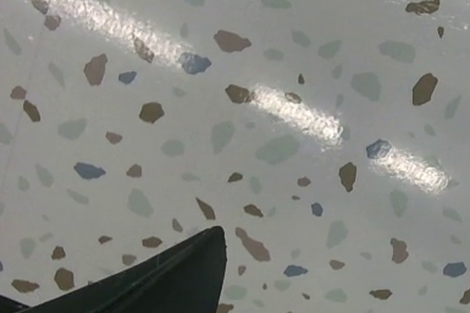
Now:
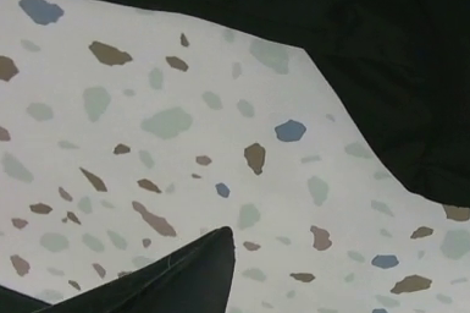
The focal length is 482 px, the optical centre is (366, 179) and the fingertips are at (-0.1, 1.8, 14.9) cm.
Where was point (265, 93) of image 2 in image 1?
[361, 118]
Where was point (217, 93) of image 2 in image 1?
[322, 120]
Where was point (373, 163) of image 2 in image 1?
[445, 173]
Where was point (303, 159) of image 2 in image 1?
[387, 174]
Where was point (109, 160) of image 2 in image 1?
[222, 189]
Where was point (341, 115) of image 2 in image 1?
[420, 132]
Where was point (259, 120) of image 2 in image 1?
[354, 141]
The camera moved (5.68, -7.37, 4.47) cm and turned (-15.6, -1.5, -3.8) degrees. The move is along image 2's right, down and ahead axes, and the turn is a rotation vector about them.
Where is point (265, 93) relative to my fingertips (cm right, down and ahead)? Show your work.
In image 1: (361, 118)
Lens distortion: small
Without the rotation = (361, 118) rotated by (15.6, 1.5, 3.8) degrees = (383, -23)
Shift in x = 383 - 265 = 118 px
Pixels from centre = 383 - 366 = 17 px
Depth = (focal length * move right - pixels from centre * move ahead) / shift = (482 * 5.68 - 17 * 4.47) / 118 = (2737.76 - 75.99) / 118 = 2661.77 / 118 = 22.6 cm
Right of the camera = (x - centre x) * depth / focal length = (265 - 366) * 22.6 / 482 = -4.7 cm
Down from the camera = (y - centre y) * depth / focal length = (93 - 179) * 22.6 / 482 = -4.0 cm
Offset = (right, down, depth) - fingertips = (-4.7, -4.0, 22.6) - (-0.1, 1.8, 14.9) = (-4.6, -5.8, 7.7) cm
Between the fingers? no
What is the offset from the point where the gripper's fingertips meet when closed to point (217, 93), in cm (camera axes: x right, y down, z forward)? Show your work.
In image 1: (322, 120)
Lens distortion: small
Without the rotation = (322, 120) rotated by (15.6, 1.5, 3.8) degrees = (341, -24)
Shift in x = 341 - 217 = 124 px
Pixels from centre = 341 - 366 = -25 px
Depth = (focal length * move right - pixels from centre * move ahead) / shift = (482 * 5.68 - (-25) * 4.47) / 124 = (2737.76 - (-111.75)) / 124 = 2849.51 / 124 = 23.0 cm
Right of the camera = (x - centre x) * depth / focal length = (217 - 366) * 23.0 / 482 = -7.1 cm
Down from the camera = (y - centre y) * depth / focal length = (93 - 179) * 23.0 / 482 = -4.1 cm
Offset = (right, down, depth) - fingertips = (-7.1, -4.1, 23.0) - (-0.1, 1.8, 14.9) = (-7.0, -5.9, 8.1) cm
Between the fingers? no
